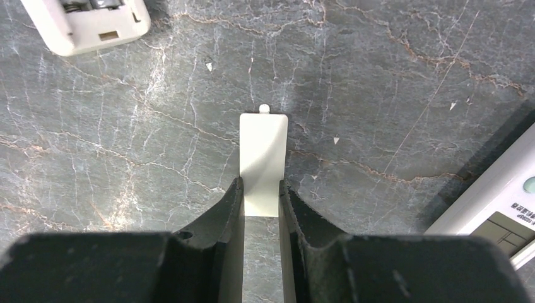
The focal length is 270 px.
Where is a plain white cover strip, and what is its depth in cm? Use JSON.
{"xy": [264, 125], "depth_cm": 13.7}
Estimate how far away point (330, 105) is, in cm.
13.3
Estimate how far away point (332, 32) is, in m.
0.120
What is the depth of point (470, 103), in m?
0.130
